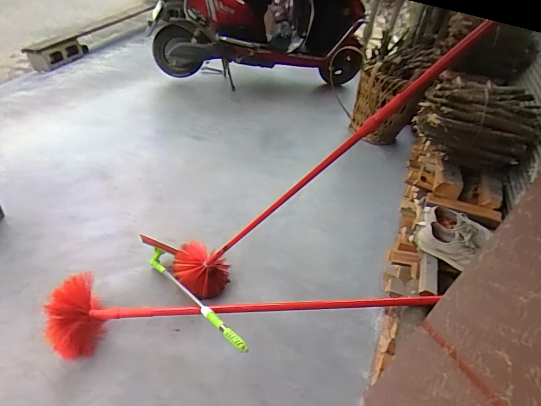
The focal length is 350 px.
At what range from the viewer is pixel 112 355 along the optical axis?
110.4 centimetres

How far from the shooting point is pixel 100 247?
142.3 centimetres

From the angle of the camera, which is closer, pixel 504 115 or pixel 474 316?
pixel 474 316

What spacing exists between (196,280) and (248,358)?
33.1 cm

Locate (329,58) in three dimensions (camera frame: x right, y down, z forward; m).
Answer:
(0.381, -0.934, 2.300)

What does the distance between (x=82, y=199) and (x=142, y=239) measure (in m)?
0.514

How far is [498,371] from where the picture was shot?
1.547 feet

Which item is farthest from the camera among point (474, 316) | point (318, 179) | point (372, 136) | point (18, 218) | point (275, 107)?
point (275, 107)

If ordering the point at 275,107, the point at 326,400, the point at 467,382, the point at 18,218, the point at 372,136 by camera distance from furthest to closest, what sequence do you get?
the point at 275,107, the point at 372,136, the point at 18,218, the point at 326,400, the point at 467,382

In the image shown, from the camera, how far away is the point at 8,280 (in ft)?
4.043

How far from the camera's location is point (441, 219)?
1.303m

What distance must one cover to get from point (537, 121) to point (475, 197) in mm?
319

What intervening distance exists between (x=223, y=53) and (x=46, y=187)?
1524 mm

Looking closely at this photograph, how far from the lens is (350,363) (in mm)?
1202

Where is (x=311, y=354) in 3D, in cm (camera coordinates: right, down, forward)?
(13.7, 51.5, 120.2)

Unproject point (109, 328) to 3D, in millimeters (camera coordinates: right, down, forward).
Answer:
(-539, 417, 1153)

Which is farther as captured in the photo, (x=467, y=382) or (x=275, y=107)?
(x=275, y=107)

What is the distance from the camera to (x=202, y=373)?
111.1 cm

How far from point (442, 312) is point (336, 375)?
0.557 m

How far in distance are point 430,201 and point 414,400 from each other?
2.689 feet

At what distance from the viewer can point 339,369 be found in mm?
1179

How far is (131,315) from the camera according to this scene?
1.081 m

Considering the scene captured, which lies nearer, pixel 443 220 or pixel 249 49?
pixel 443 220
